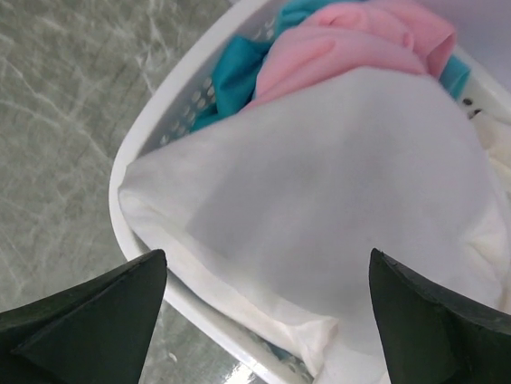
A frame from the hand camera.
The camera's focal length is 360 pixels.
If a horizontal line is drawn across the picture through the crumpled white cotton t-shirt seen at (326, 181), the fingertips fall below it.
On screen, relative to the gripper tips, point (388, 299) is lower.
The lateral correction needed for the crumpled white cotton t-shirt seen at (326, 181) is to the right.
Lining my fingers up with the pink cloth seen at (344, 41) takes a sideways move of 39 millimetres right.
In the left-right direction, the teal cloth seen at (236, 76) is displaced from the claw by 22 millimetres left.
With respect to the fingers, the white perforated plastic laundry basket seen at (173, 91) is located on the left.
